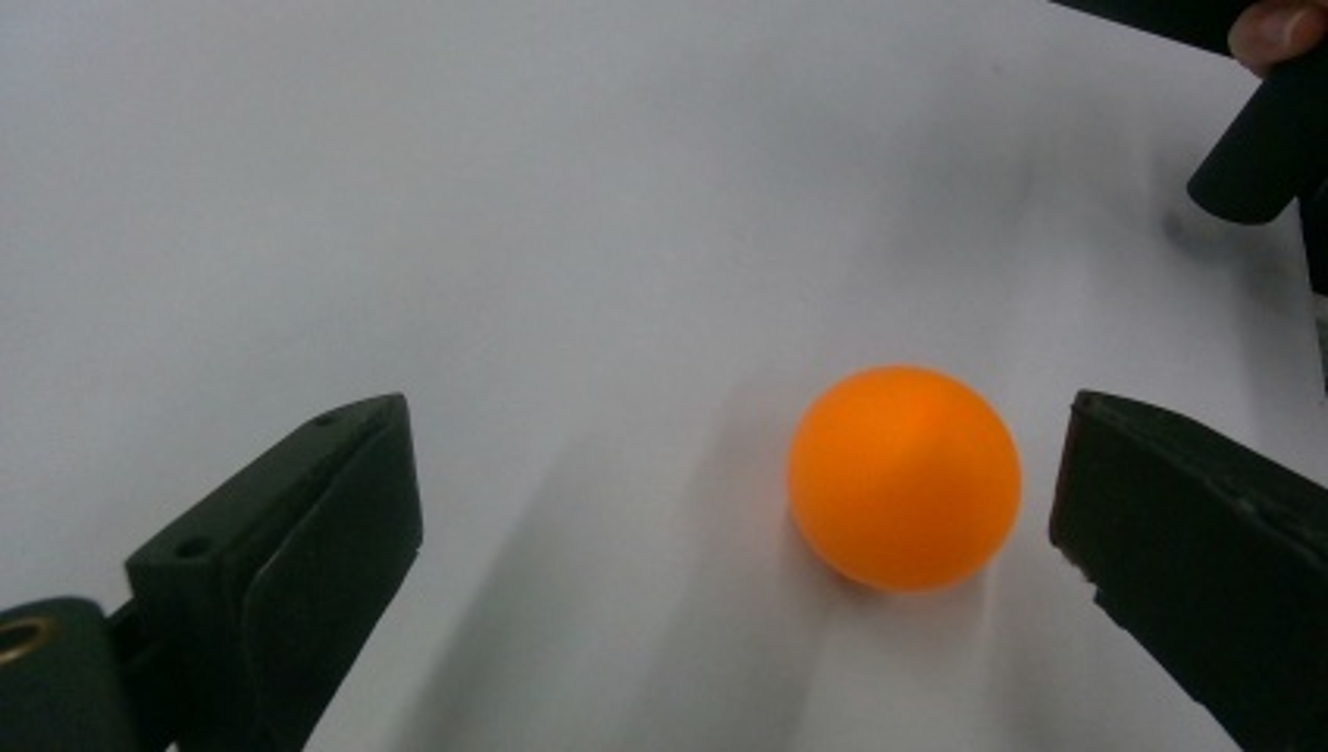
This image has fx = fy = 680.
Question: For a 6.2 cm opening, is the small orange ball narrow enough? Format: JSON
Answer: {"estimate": true}

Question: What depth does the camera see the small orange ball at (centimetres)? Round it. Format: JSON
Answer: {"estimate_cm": 11}

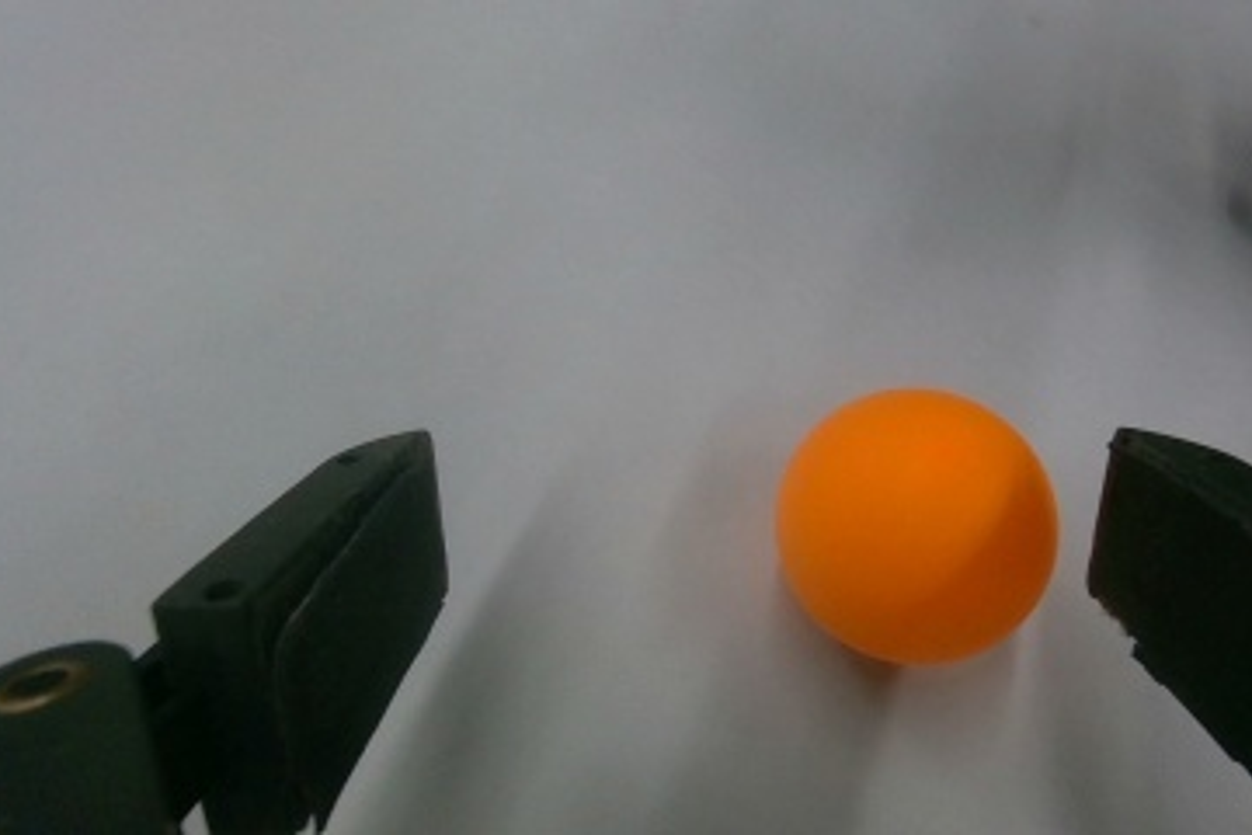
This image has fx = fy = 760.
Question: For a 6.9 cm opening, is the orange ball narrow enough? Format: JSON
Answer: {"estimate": true}

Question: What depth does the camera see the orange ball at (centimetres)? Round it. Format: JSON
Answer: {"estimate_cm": 10}

